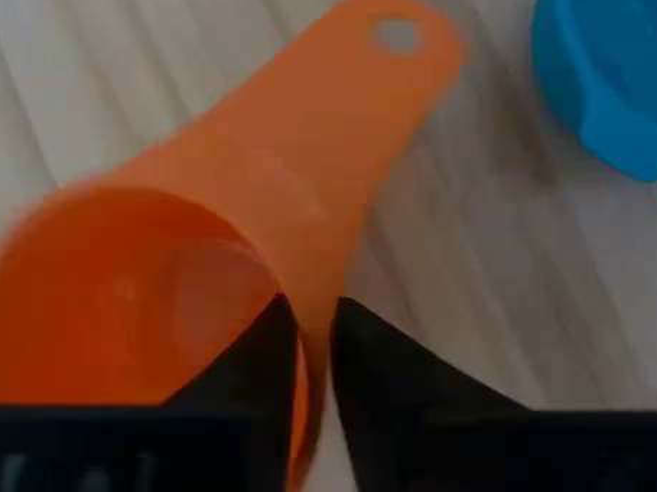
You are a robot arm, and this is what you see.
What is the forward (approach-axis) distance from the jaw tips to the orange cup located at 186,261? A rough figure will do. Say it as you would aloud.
Thirty millimetres.
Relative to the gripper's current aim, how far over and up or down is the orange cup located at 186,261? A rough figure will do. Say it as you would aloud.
Left: thirty-seven millimetres; up: one millimetre.
